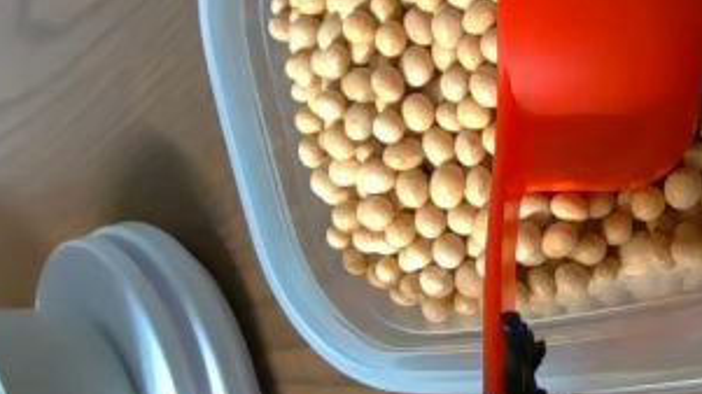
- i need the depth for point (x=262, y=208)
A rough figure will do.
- 17 centimeters
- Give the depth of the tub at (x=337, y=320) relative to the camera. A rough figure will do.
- 16 centimeters
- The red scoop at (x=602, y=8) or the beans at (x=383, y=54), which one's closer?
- The red scoop
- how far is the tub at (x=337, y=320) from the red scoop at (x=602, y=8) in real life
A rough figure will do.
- 9 centimeters
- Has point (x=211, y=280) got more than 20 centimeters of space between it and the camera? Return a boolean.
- True
